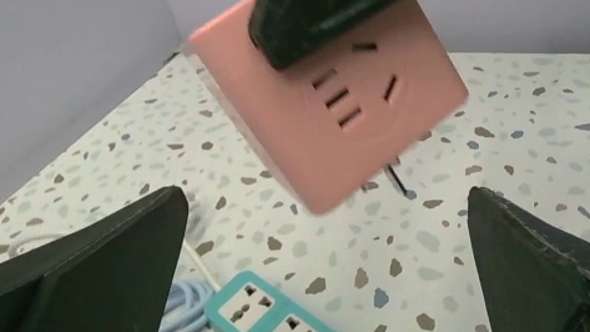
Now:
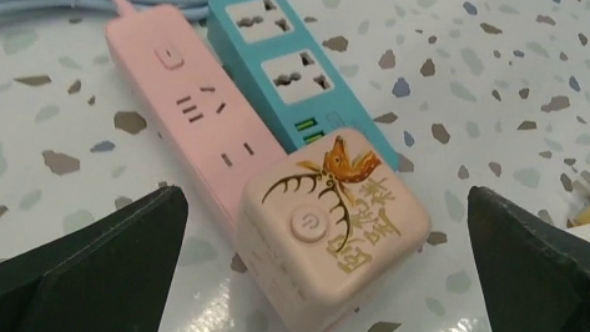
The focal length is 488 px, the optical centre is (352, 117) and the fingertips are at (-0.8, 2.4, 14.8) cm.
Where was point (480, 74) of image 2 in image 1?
[439, 249]
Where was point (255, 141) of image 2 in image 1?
out of view
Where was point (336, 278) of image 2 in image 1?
out of view
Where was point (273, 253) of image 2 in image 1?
out of view
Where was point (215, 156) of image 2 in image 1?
out of view
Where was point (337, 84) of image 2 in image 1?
out of view
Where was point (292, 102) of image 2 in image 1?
out of view
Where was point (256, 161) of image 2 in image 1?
out of view
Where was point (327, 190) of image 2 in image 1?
out of view
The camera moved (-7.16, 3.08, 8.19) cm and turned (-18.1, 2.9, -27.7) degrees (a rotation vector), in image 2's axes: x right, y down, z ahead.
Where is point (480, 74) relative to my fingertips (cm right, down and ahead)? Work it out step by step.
Match in image 1: (439, 249)
Lens distortion: small
Corrected for the turn = (439, 249) rotated by (18.1, -2.9, 27.7) degrees = (379, 115)
Disparity in x = 379 - 480 = -101 px
Pixels from centre = 379 - 352 = 27 px
Depth = (focal length × move right - pixels from centre × move ahead) / disparity = (488 × (-7.16) - 27 × 8.19) / (-101) = (-3494.08 - 221.13) / (-101) = -3715.21 / (-101) = 36.8 cm
Right of the camera = (x - centre x) × depth / focal length = (480 - 352) × 36.8 / 488 = 9.7 cm
Down from the camera = (y - centre y) × depth / focal length = (74 - 117) × 36.8 / 488 = -3.2 cm
Offset = (right, down, depth) - fingertips = (9.7, -3.2, 36.8) - (-0.8, 2.4, 14.8) = (10.5, -5.6, 22.0) cm
Between the fingers? no
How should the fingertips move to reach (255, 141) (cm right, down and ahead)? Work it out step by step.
Match in image 1: out of view, so can't triangulate
Estimated depth ≈ 25.0 cm
Right of the camera = (x - centre x) × depth / focal length = (255 - 352) × 25.0 / 488 = -5.0 cm
Down from the camera = (y - centre y) × depth / focal length = (141 - 117) × 25.0 / 488 = 1.2 cm
Offset = (right, down, depth) - fingertips = (-5.0, 1.2, 25.0) - (-0.8, 2.4, 14.8) = (-4.2, -1.2, 10.2) cm
Between the fingers? no
